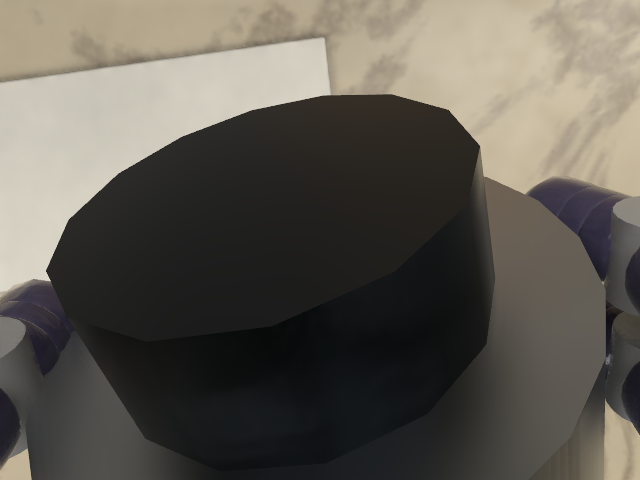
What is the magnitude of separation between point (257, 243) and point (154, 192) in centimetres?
3.0

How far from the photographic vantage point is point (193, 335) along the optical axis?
6.8 centimetres

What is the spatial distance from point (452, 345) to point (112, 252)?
5.1cm

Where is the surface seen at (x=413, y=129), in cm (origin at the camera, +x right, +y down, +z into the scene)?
(1.5, -1.8, 9.7)

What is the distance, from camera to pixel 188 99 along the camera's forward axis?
1.240 ft

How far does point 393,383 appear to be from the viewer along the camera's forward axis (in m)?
0.077

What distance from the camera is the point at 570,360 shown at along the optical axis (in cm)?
8.4

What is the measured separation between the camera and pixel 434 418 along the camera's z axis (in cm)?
8.1

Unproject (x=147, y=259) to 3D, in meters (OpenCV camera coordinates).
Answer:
(-0.024, 0.003, 0.085)

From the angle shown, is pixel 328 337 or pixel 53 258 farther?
pixel 53 258

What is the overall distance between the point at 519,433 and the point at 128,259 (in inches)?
2.27

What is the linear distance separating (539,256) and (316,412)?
0.051 m

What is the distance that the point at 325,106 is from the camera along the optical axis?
115mm

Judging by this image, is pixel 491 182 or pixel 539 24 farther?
pixel 539 24

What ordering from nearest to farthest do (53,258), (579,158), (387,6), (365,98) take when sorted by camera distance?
(53,258) → (365,98) → (387,6) → (579,158)

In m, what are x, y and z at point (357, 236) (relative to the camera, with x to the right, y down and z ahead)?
(0.005, 0.000, 0.076)

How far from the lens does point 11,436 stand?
0.096 m

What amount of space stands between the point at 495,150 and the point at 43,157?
297mm

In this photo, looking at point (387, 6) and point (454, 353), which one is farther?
point (387, 6)

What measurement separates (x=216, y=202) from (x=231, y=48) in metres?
0.303

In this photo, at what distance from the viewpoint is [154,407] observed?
0.266ft

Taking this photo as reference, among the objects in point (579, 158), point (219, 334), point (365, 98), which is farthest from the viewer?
point (579, 158)

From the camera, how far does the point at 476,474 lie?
0.073 meters
